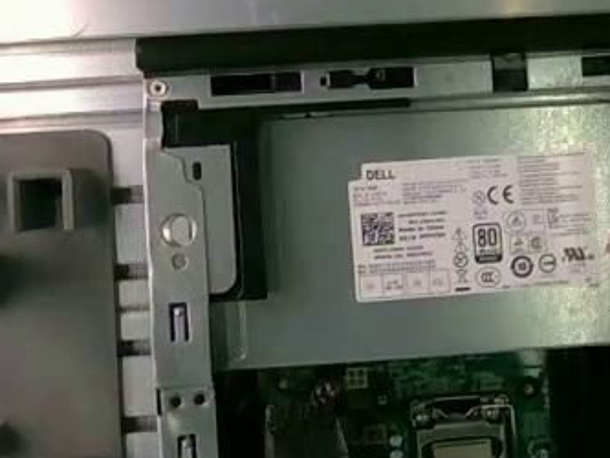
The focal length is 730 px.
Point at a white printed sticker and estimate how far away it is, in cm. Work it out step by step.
Pixel: (469, 224)
Endpoints: (351, 234), (594, 217)
Apparent span = √((594 - 351)² + (234 - 217)²) = 244 px
Real span ≈ 7.6 cm
Depth = focal length × real span / apparent span = 730 × 7.6 / 244 = 22.7 cm
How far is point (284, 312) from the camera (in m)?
0.222
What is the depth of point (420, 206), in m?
0.224
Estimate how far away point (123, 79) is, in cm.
38.2
